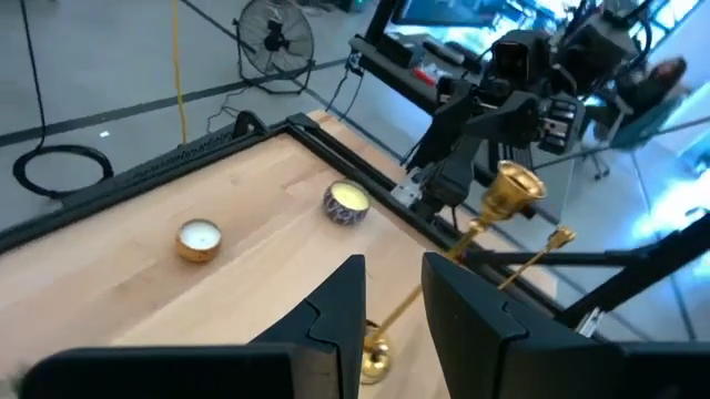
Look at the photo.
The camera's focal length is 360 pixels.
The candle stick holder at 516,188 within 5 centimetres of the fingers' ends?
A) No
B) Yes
A
